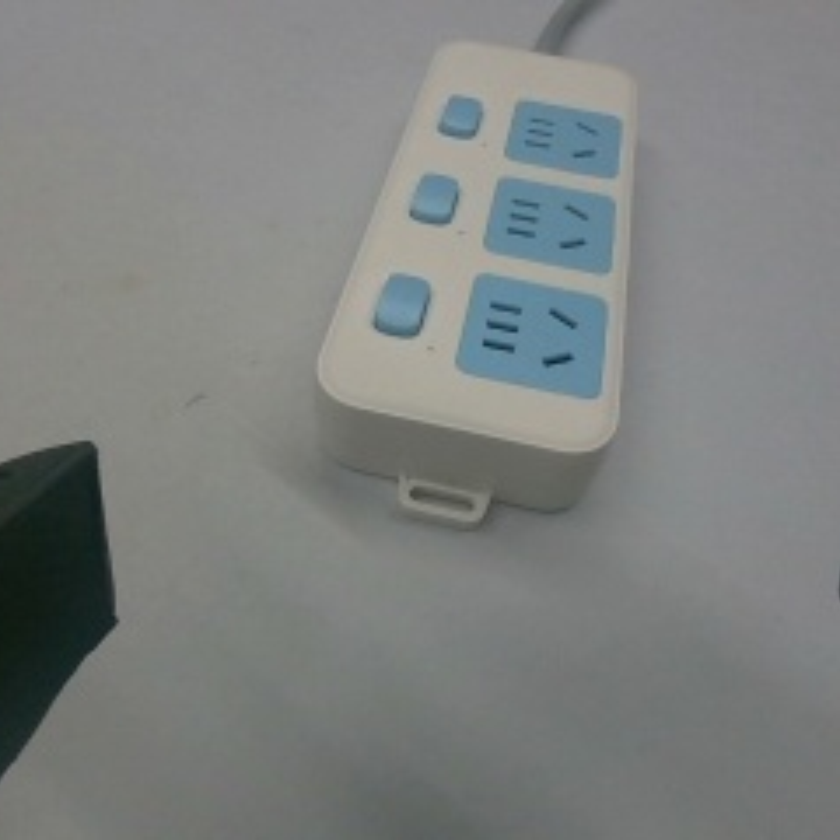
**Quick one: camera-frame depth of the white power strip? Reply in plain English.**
Maybe 179 mm.

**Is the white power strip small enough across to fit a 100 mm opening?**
Yes.

